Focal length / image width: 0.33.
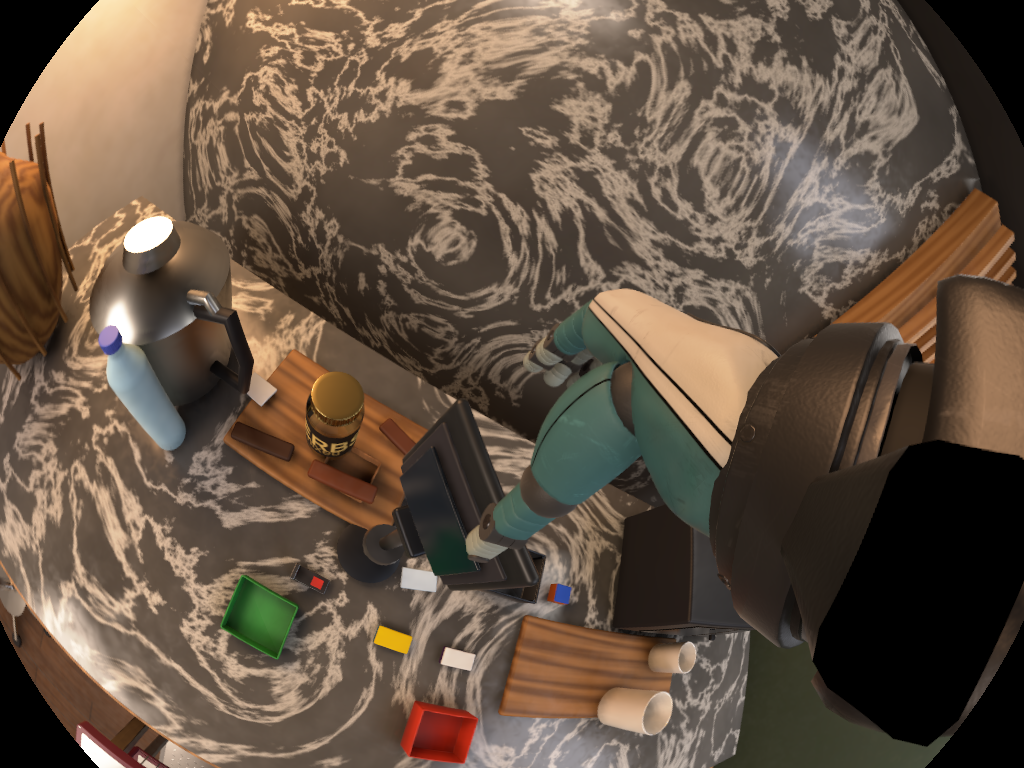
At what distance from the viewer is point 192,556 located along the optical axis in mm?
312

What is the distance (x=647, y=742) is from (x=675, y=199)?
1.426 meters

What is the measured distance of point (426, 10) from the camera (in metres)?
0.461

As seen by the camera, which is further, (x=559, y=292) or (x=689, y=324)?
(x=559, y=292)

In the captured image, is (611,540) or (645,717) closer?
(645,717)

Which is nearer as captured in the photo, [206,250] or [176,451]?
[206,250]

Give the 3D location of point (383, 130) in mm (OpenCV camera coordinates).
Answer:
(-370, -729, 739)

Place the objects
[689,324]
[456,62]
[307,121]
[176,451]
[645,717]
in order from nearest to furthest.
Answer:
1. [689,324]
2. [176,451]
3. [645,717]
4. [456,62]
5. [307,121]

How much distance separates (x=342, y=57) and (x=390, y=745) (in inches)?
62.08

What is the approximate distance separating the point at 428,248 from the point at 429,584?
3.083 ft

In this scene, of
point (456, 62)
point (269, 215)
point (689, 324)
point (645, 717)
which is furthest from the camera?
point (269, 215)

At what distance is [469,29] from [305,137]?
2.072 ft

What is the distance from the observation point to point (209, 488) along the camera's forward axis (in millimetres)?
384

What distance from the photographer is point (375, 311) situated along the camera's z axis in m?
1.259

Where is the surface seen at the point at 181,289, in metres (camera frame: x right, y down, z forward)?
(-0.434, -0.124, 0.283)

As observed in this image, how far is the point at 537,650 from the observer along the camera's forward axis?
515 millimetres

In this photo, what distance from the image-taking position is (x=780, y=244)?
0.699 metres

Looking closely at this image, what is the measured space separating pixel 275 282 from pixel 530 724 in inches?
70.94

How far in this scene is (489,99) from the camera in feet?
2.116

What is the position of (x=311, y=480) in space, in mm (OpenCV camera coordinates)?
(-337, 162, 488)

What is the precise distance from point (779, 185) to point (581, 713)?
1.339 meters

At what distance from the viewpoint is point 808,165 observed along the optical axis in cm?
51.2

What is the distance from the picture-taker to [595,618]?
2.061 feet
